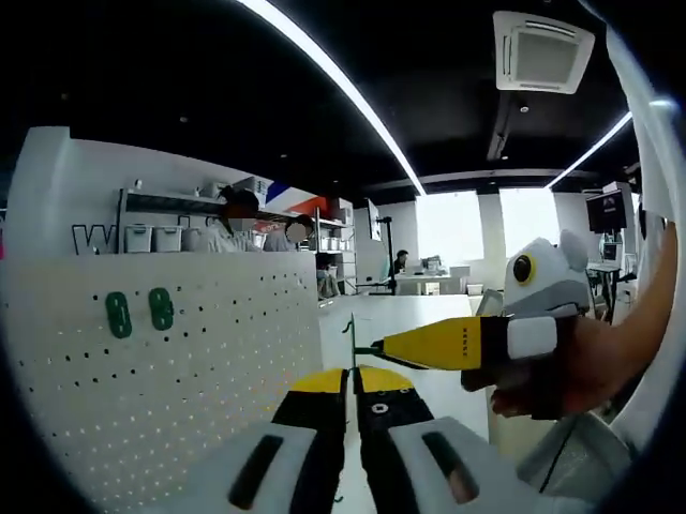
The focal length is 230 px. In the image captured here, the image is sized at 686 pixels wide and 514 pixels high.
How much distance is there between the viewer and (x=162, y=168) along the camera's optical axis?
1857 mm

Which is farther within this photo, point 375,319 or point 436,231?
point 436,231

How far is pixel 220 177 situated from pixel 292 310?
3.101 metres

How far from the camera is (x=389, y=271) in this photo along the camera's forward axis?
7.518ft

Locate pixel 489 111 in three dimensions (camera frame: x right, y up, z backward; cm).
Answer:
(206.6, 217.0, -225.6)

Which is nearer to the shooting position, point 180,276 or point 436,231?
point 180,276

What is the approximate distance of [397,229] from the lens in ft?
18.524

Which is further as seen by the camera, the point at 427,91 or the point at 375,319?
the point at 427,91

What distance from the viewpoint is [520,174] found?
12.100ft

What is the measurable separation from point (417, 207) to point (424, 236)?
77.0cm

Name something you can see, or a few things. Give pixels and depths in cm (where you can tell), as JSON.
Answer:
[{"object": "square ceiling air-conditioning vent", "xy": [541, 51]}, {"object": "long white ceiling light strip", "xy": [340, 79], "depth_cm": 143.7}]

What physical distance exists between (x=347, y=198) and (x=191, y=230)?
3.808 metres

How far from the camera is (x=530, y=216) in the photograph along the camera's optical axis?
4.252m

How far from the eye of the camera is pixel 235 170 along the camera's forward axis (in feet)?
9.497

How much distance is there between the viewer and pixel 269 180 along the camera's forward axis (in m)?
3.585

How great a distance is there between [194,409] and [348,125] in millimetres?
3327

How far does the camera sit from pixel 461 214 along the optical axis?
4.988 meters

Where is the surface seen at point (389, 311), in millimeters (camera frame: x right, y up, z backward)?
(278, -322, -1432)
